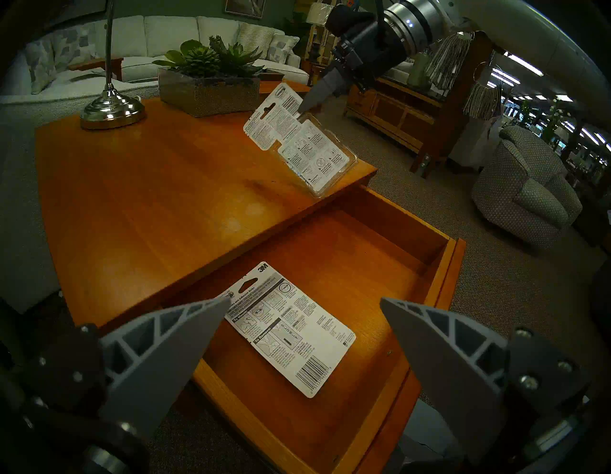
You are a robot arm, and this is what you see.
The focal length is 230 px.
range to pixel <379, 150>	249.8 cm.
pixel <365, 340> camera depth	31.8 cm.
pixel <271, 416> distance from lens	22.6 cm.
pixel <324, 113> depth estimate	316.0 cm.
